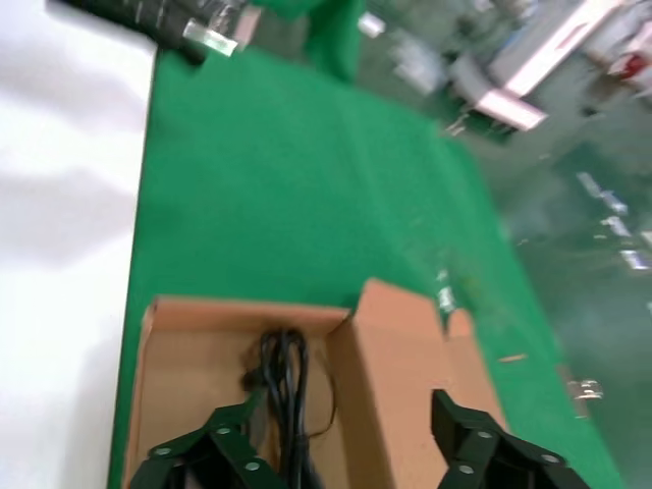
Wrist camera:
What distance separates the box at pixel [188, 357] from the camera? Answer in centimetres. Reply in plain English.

The z-distance from the camera to the box at pixel [188, 357] is 33.4cm.

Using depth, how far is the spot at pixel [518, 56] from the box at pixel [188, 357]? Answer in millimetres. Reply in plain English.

A straight line from the spot at pixel [518, 56] to the box at pixel [188, 357] would be 2883mm long.

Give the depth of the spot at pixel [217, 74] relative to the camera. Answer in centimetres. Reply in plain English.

The camera is separated from the spot at pixel [217, 74] by 55.2cm.

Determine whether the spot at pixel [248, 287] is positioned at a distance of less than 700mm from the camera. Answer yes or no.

yes

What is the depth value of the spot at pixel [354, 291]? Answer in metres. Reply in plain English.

Along the camera's viewing axis, the spot at pixel [354, 291] is 0.465m out.

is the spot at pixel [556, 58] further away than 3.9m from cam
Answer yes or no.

no

